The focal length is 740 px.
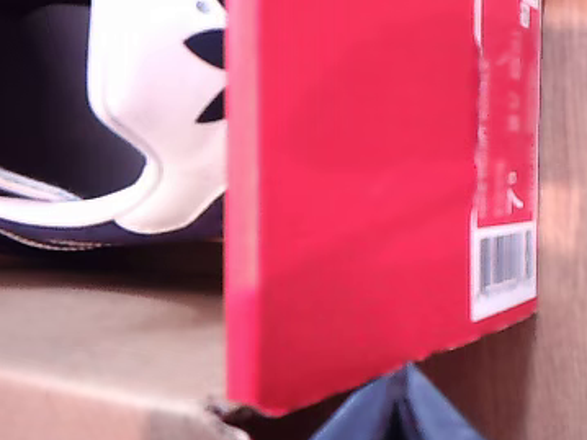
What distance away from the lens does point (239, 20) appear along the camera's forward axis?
96 mm

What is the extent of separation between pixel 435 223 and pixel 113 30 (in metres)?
0.073

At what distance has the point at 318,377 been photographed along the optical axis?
10.8 centimetres

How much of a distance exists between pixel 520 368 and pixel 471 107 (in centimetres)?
8.2

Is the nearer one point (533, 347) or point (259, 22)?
point (259, 22)

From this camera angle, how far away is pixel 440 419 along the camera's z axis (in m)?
0.105

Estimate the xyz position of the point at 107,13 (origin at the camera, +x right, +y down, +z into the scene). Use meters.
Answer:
(-0.036, -0.040, 0.151)

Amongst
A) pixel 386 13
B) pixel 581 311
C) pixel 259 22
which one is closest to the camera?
pixel 259 22

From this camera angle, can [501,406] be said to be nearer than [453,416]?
No

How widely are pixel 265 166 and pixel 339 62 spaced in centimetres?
2.2

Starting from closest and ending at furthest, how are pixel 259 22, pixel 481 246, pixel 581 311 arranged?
pixel 259 22 → pixel 481 246 → pixel 581 311

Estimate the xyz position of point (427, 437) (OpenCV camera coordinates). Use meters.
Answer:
(0.018, 0.030, 0.099)

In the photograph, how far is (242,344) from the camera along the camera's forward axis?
99 mm

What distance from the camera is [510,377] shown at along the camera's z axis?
0.194 meters

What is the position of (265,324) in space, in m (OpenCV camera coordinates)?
(-0.004, 0.014, 0.100)

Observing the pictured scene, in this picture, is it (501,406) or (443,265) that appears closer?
(443,265)

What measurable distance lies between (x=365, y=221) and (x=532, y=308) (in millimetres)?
83

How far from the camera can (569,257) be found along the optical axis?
0.184 meters

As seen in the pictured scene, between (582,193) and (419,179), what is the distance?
0.073 meters

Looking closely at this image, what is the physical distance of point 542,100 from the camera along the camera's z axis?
0.618 feet

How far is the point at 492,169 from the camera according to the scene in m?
0.155

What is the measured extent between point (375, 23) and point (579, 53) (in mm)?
89

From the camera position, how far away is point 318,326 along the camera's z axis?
4.25 inches
